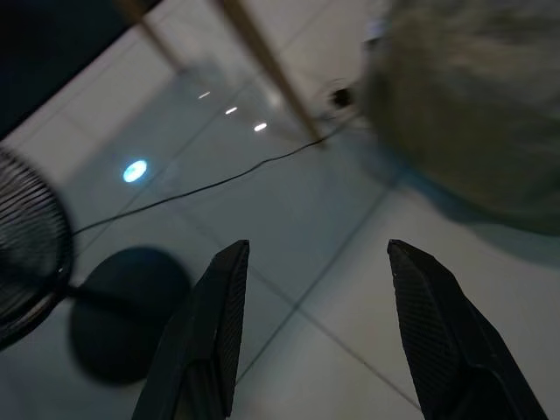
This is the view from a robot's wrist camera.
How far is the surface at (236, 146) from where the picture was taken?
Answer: Relative to the camera, the surface at (236, 146) sits at a depth of 97.3 cm.
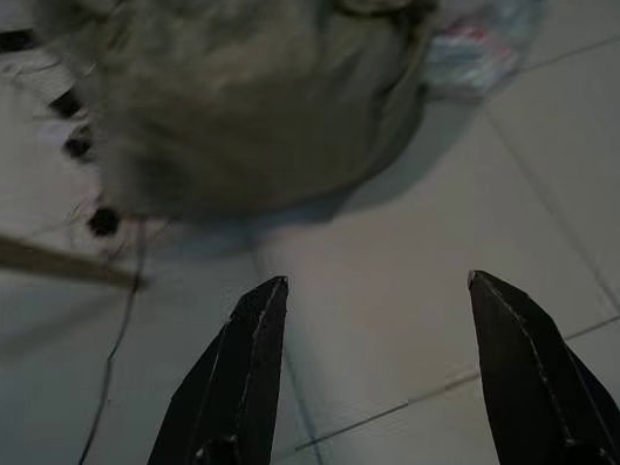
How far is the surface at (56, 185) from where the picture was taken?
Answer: Relative to the camera, the surface at (56, 185) sits at a depth of 103.1 cm.
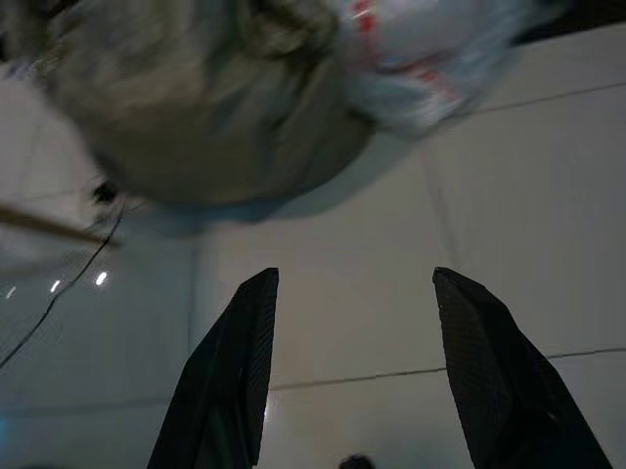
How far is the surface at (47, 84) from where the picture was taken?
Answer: Relative to the camera, the surface at (47, 84) sits at a depth of 65.4 cm.
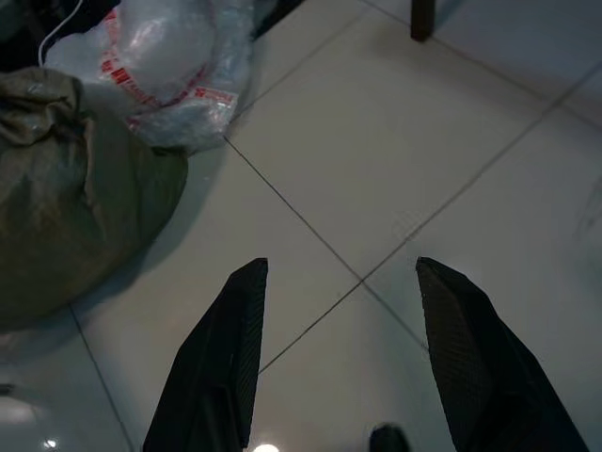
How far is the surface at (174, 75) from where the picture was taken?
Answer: Relative to the camera, the surface at (174, 75) sits at a depth of 89.9 cm.
